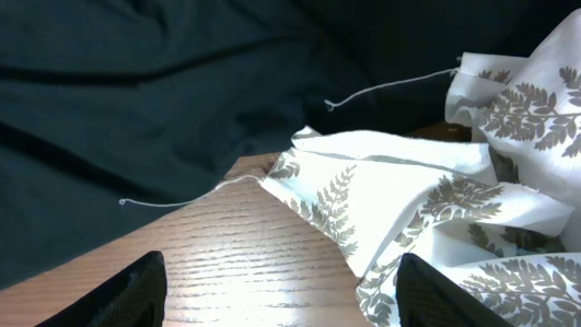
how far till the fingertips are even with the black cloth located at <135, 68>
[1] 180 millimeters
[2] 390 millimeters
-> 1
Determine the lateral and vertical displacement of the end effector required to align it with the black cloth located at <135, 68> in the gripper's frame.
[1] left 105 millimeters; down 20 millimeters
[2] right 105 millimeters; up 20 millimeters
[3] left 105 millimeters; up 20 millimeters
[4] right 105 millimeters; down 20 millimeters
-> 3
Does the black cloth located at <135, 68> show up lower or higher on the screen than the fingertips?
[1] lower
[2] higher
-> 2
